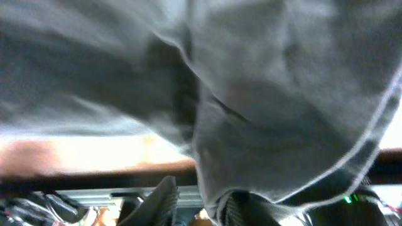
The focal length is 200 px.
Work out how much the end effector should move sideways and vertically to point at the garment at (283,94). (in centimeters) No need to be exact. Move 6 centimetres right and 2 centimetres up.
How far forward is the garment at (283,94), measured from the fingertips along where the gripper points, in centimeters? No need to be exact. 6 centimetres more.
